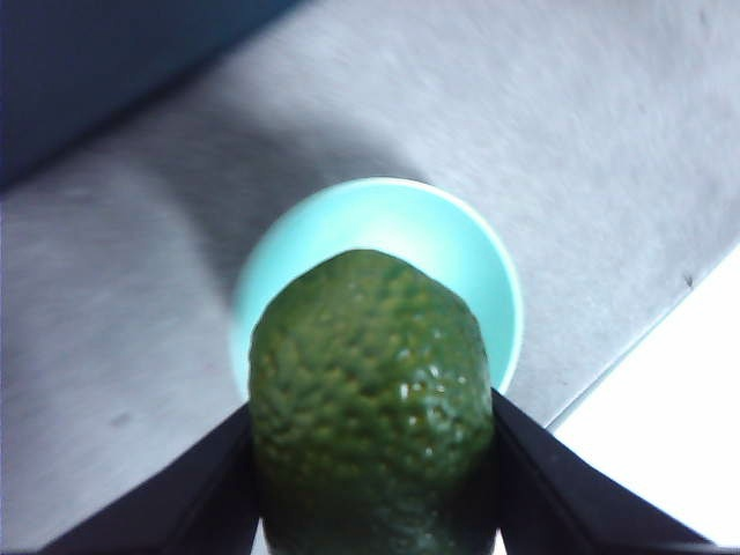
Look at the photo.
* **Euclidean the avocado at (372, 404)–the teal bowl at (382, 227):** 176 mm
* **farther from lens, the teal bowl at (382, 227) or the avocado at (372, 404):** the teal bowl
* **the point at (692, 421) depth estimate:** 324 mm
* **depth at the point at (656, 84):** 317 mm
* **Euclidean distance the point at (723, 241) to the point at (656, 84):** 106 mm
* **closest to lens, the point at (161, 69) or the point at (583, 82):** the point at (161, 69)
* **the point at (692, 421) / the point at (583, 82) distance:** 216 mm
